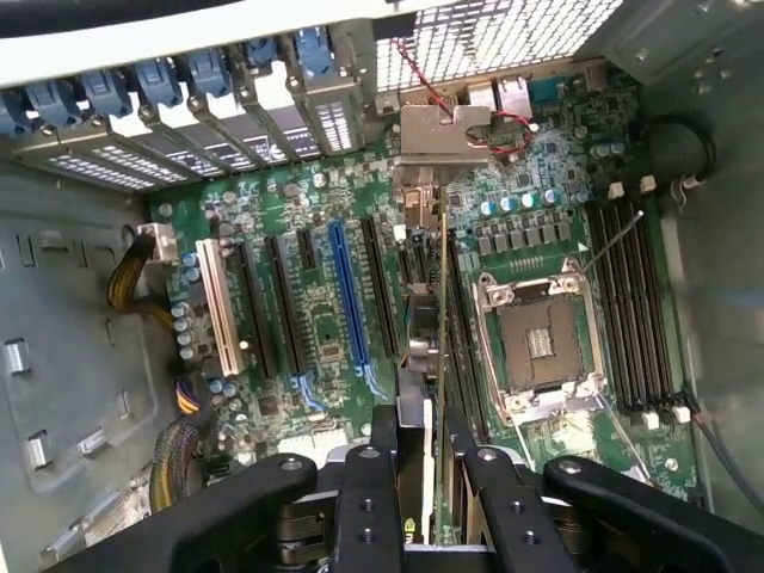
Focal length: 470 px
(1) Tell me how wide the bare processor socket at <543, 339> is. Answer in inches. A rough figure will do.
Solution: Roughly 3 inches.
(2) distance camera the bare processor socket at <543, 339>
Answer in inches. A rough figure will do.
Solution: Roughly 12 inches.
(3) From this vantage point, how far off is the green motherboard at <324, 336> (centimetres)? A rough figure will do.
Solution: Roughly 31 centimetres.
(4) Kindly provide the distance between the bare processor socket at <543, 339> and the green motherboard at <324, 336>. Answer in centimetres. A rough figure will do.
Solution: Roughly 14 centimetres.
